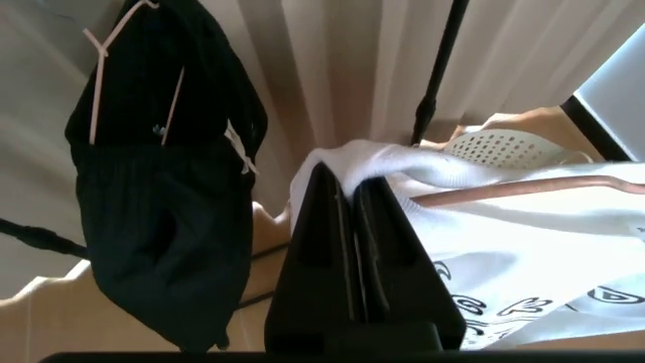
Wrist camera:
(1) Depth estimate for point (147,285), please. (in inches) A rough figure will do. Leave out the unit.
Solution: 14
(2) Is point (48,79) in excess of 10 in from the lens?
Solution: Yes.
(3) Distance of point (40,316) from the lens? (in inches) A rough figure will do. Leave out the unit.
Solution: 50
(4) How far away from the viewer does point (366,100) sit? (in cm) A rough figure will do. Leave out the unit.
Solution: 93
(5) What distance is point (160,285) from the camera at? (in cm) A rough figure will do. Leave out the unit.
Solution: 37
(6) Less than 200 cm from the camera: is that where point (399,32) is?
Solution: Yes.
